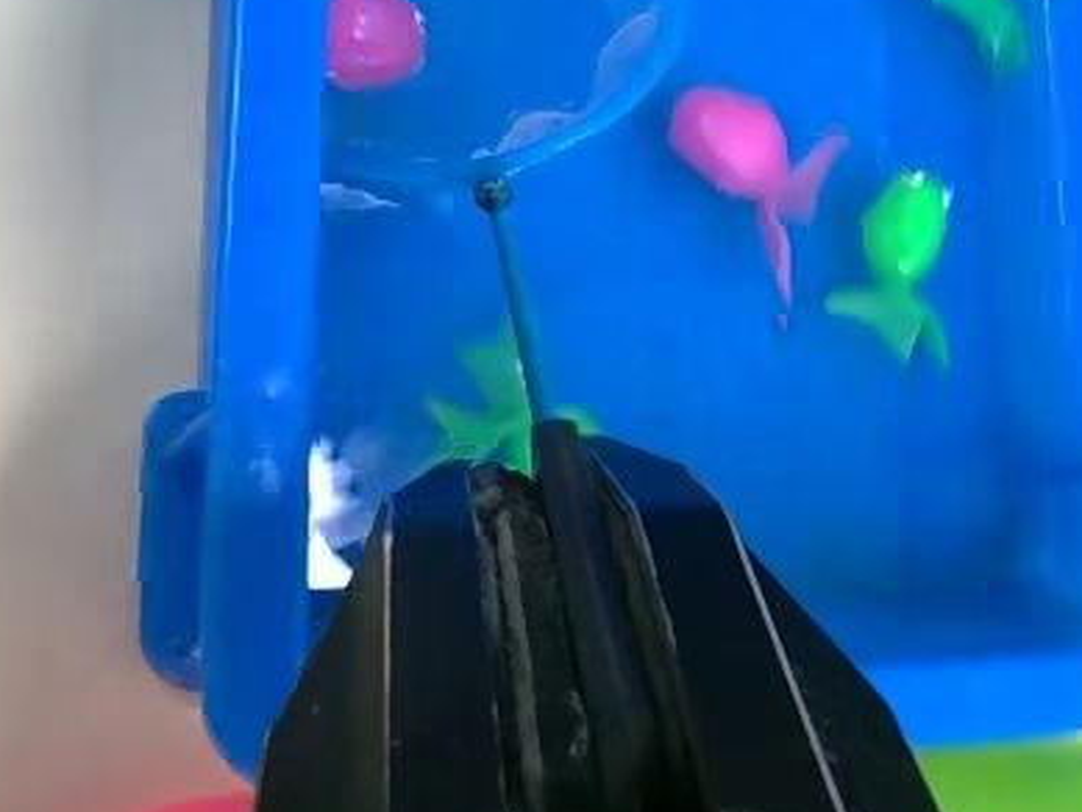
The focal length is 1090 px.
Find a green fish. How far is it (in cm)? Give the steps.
Location: (908, 218)
Edge pixels: (887, 339), (889, 183)
Span in the image = √((889 − 887)² + (339 − 183)²) = 156 px
Real span ≈ 3.1 cm
Distance = focal length × real span ÷ span in the image = 1090 × 3.1 ÷ 156 = 21.7 cm
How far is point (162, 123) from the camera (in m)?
0.181
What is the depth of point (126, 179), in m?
0.179
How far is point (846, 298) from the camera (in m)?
0.217
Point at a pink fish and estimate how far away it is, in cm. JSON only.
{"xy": [376, 23], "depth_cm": 18.5}
